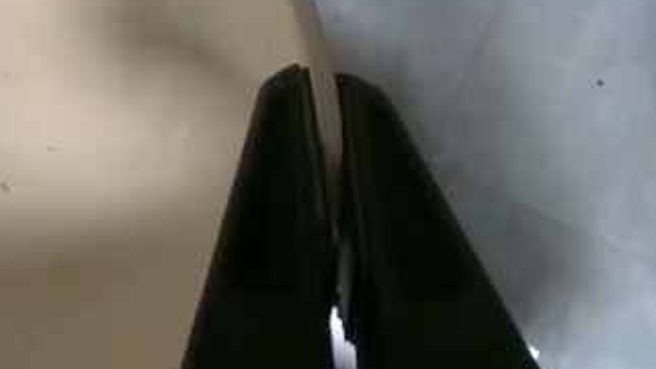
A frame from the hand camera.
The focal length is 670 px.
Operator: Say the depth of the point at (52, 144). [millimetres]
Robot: 165 millimetres
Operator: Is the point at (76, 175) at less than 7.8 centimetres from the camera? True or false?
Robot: false
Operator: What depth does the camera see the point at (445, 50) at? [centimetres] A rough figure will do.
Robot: 61 centimetres
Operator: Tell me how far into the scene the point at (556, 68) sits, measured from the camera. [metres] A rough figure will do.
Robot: 0.61 metres
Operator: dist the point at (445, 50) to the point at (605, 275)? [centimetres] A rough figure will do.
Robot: 25 centimetres
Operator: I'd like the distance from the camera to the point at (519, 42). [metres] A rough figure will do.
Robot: 0.61 metres
